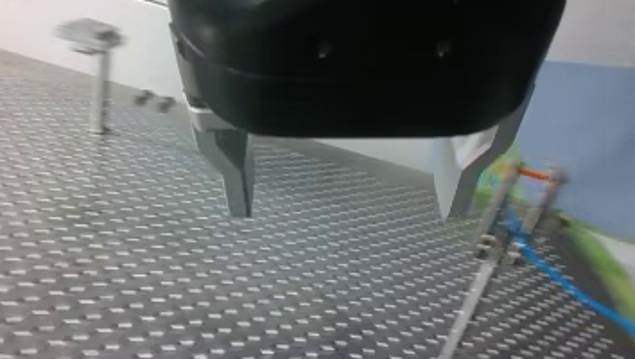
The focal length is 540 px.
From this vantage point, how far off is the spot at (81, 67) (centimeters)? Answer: around 79.0 cm
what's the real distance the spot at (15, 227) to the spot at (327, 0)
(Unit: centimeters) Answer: around 40.2 cm
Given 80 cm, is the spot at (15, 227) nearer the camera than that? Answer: yes
